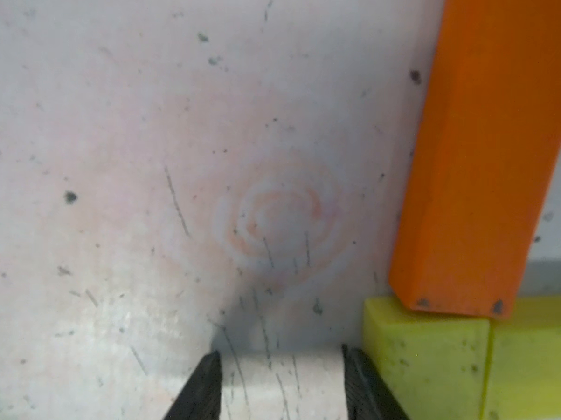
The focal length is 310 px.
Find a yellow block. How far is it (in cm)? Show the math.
Position in the image: (425, 350)
Endpoints: (379, 371), (482, 383)
Span in pixels = sqrt((482 - 379)^2 + (383 - 371)^2) = 104 px
Actual span ≈ 2.9 cm
Distance from the camera = focal length * actual span / span in pixels = 310 * 2.9 / 104 = 8.6 cm
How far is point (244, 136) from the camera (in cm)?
8.4
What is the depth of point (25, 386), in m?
0.10
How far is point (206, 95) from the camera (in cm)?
8.1
